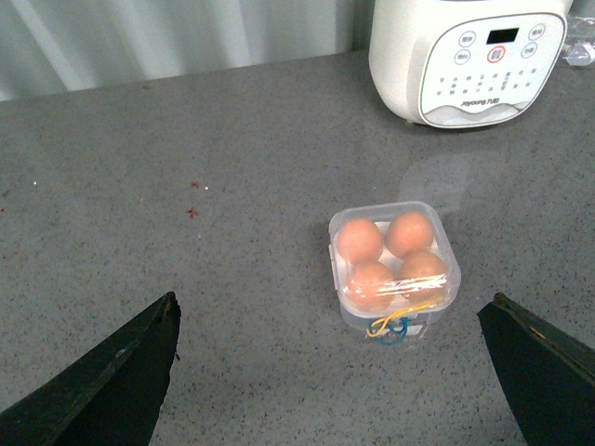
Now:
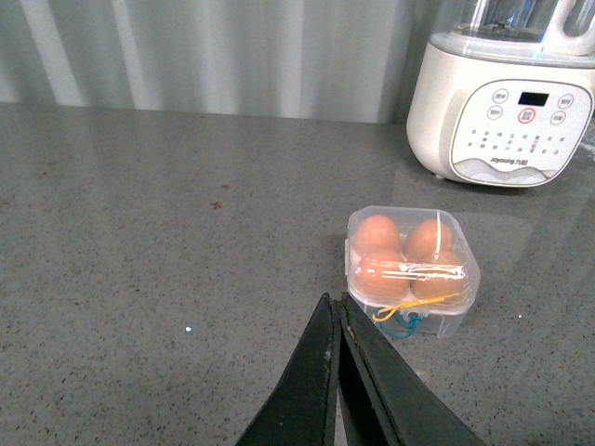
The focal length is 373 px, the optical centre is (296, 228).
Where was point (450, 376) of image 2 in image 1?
[442, 363]
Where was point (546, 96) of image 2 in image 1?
[515, 30]
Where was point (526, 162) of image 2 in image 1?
[498, 99]
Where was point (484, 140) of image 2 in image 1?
[453, 86]
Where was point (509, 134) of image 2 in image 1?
[479, 76]
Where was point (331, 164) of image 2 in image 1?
[297, 128]
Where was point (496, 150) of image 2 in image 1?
[467, 93]
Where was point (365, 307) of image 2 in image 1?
[358, 320]
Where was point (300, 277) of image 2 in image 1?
[293, 284]
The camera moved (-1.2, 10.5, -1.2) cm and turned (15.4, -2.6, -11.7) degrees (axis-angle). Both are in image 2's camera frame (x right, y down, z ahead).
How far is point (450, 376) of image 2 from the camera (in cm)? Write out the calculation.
Same point in image 1: (442, 363)
Lens distortion: small
With the camera's turn undone = (442, 363) rotated by (-15.4, 2.6, 11.7) degrees = (440, 532)
Disparity in y = 532 − 376 = 156 px
Pixels from centre = 532 − 228 = 304 px
Depth = (focal length × move down − pixels from centre × move ahead) ÷ disparity = (373 × 10.5 − 304 × (-1.2)) ÷ 156 = (3916.5 − (-364.8)) ÷ 156 = 4281.3 ÷ 156 = 27.4 cm
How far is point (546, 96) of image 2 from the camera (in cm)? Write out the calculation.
Same point in image 1: (515, 30)
Lens distortion: small
With the camera's turn undone = (515, 30) rotated by (-15.4, 2.6, 11.7) degrees = (543, 186)
Disparity in y = 186 − 96 = 90 px
Pixels from centre = 186 − 228 = -42 px
Depth = (focal length × move down − pixels from centre × move ahead) ÷ disparity = (373 × 10.5 − (-42) × (-1.2)) ÷ 90 = (3916.5 − 50.4) ÷ 90 = 3866.1 ÷ 90 = 43.0 cm
